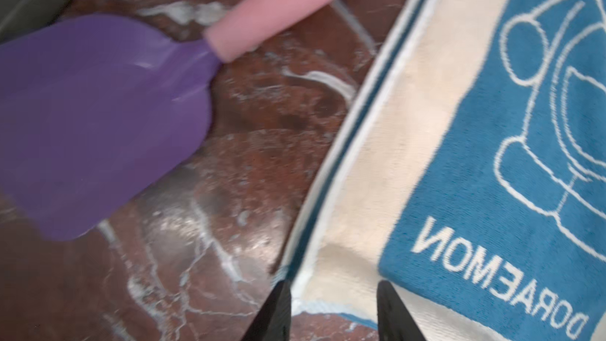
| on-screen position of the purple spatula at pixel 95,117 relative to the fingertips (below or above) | above |
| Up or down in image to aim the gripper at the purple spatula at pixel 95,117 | up |
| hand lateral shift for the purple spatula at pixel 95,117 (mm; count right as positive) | -103 |
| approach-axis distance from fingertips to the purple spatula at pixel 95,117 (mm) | 44 |
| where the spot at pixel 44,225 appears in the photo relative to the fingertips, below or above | above |
